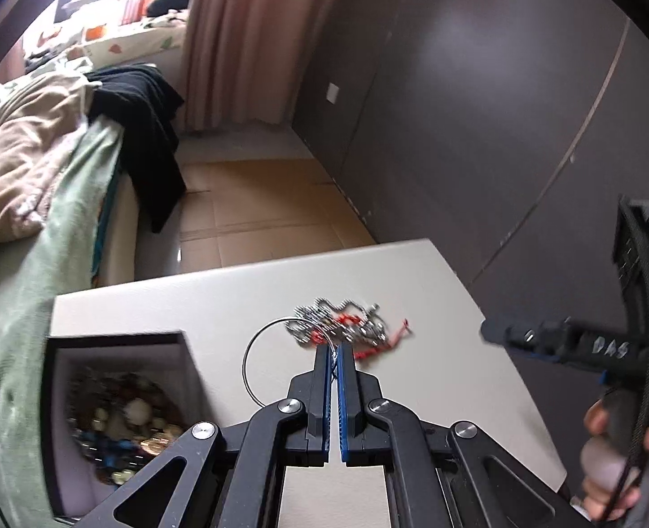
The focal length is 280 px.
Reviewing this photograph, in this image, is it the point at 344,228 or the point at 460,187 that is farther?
the point at 344,228

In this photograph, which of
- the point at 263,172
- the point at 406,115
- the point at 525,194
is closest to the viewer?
the point at 525,194

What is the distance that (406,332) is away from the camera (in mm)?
245

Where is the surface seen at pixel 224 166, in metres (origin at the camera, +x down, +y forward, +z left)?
(-0.442, 1.139, 0.453)

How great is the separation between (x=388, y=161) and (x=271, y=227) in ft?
1.531

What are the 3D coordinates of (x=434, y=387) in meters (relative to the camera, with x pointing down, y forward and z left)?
(0.107, 0.211, -0.096)

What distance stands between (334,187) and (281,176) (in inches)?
9.49

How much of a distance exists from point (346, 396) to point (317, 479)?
0.122 meters

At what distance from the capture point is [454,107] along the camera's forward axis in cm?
60.2

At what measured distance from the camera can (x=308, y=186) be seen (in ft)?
3.834

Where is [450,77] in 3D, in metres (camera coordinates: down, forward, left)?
(-0.525, 0.581, -0.342)

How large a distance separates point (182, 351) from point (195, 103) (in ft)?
4.756

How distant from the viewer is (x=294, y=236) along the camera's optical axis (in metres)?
0.939

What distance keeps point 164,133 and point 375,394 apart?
0.962 meters

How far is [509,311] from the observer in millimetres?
557

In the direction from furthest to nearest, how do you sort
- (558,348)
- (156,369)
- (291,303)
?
(291,303)
(156,369)
(558,348)

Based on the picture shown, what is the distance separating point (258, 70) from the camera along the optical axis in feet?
3.831

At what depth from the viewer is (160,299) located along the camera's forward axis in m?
0.206

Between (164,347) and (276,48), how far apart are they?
150.8 cm

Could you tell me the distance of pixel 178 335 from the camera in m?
0.136

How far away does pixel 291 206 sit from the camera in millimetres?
1050

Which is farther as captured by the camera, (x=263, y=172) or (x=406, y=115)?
(x=263, y=172)
